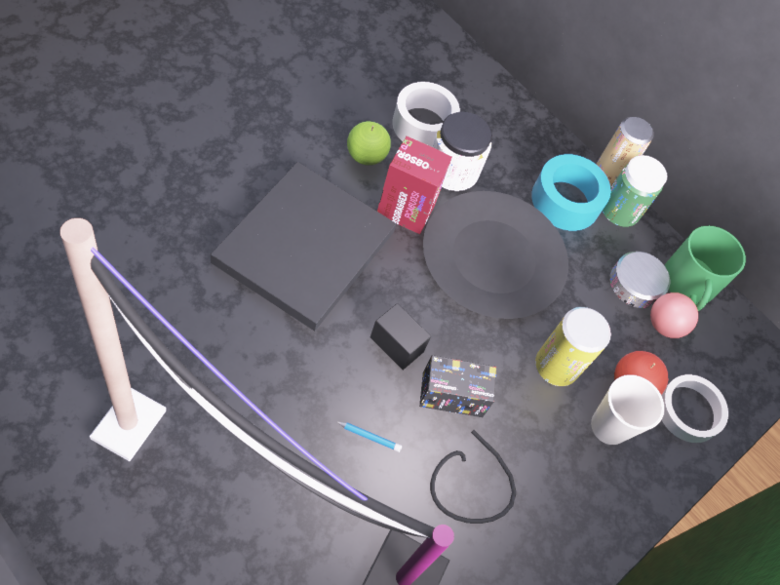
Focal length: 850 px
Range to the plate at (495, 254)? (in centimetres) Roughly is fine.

129 cm.

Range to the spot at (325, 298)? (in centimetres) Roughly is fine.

118 cm.

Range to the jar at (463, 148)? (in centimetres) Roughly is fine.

126 cm.

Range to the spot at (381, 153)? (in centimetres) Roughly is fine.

130 cm.

